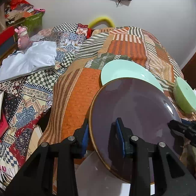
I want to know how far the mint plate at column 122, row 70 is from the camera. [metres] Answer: 0.240 metres
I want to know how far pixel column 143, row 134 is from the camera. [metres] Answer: 0.125 metres
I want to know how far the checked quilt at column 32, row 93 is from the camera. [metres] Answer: 0.329 metres
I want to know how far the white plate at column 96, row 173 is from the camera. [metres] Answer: 0.095 metres
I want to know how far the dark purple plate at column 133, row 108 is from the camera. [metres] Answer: 0.146 metres
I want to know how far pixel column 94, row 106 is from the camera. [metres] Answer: 0.124 metres
